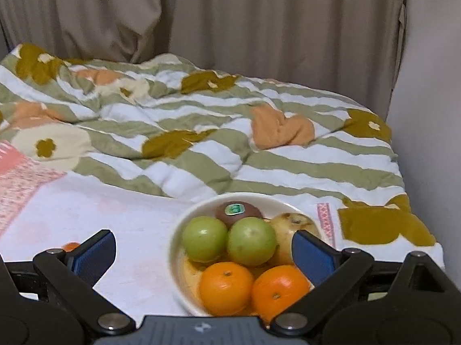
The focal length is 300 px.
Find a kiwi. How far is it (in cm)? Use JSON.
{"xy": [229, 212], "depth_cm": 37.0}
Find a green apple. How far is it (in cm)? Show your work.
Position in the image: (205, 233)
Edge pixels: (204, 216), (204, 263)
Apparent span = 263 - 216 = 47 px
Actual span: about 5.4 cm
Distance = focal length * actual span / apparent span = 300 * 5.4 / 47 = 34.5 cm
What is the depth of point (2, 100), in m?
1.030
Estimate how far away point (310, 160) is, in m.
0.838
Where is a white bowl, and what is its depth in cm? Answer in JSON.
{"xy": [270, 206], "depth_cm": 40.5}
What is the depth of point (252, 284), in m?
0.287
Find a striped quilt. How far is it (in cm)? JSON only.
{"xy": [164, 125], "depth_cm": 96.3}
